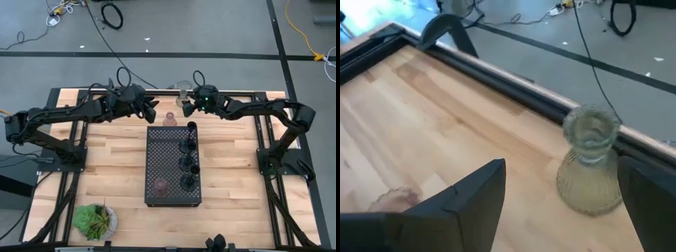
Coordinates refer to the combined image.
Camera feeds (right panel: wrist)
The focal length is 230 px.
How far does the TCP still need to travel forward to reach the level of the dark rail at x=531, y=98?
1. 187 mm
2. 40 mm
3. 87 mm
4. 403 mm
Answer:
1
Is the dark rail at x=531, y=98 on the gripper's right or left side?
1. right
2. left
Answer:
2
